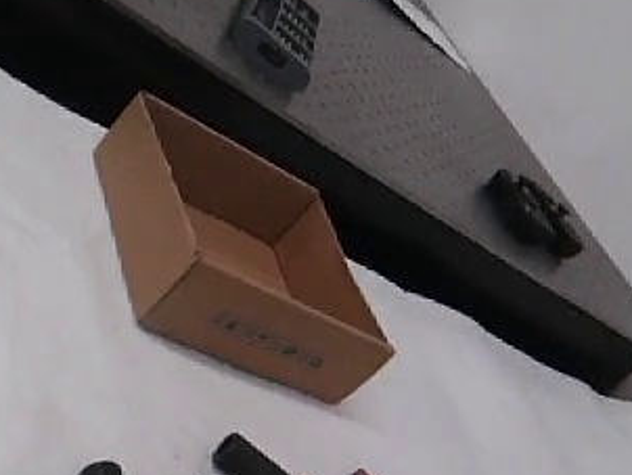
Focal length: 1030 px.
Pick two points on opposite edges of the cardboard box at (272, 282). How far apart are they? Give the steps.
Real size ≈ 18.1 cm
Edges: (104, 186), (393, 351)
Apparent size = sqrt((393 - 104)^2 + (351 - 186)^2) = 333 px
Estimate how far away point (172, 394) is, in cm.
48.1
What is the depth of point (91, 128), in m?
0.620
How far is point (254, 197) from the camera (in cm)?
63.8
